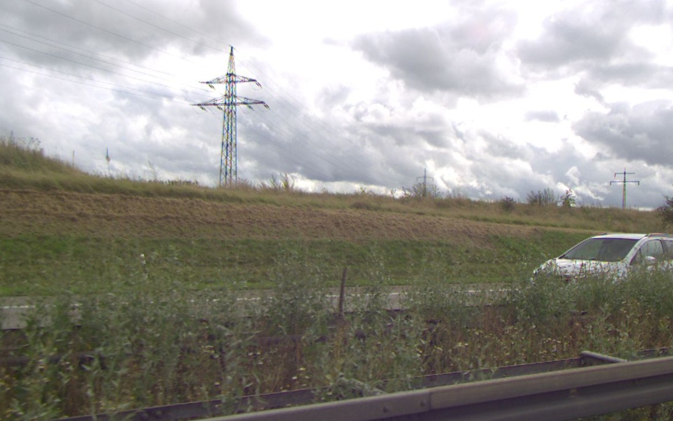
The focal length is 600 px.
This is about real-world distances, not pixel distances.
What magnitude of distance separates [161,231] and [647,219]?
38276 millimetres

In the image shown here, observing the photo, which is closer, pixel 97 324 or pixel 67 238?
pixel 97 324

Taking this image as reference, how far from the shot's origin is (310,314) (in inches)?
192

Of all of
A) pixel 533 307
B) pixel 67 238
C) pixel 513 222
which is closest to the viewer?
pixel 533 307

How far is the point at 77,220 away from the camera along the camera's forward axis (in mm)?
18684

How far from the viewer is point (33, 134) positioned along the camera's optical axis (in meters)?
26.9

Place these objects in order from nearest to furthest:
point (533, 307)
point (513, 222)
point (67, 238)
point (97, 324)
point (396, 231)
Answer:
1. point (97, 324)
2. point (533, 307)
3. point (67, 238)
4. point (396, 231)
5. point (513, 222)

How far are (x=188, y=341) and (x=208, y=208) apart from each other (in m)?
18.2

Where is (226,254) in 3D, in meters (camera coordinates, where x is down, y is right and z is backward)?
(1.40, -3.63, -19.70)

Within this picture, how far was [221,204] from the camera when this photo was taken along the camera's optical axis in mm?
22161

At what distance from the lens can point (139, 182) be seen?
21.7m

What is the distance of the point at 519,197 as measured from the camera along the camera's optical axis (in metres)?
40.4

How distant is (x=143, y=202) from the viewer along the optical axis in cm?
2054

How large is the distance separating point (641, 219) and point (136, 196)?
3318cm

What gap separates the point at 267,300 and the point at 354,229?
19021mm

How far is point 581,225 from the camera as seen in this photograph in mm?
32669

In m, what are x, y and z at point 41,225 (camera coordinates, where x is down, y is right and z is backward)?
(0.43, -8.77, -17.87)

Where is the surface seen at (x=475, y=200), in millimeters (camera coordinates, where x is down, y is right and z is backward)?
(-569, 8657, -37265)

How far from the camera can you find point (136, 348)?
10.8ft

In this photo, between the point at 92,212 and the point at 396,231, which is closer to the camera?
the point at 92,212

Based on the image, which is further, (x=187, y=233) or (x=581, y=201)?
(x=581, y=201)

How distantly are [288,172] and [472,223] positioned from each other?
394 inches

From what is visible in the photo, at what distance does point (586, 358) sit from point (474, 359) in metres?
0.79
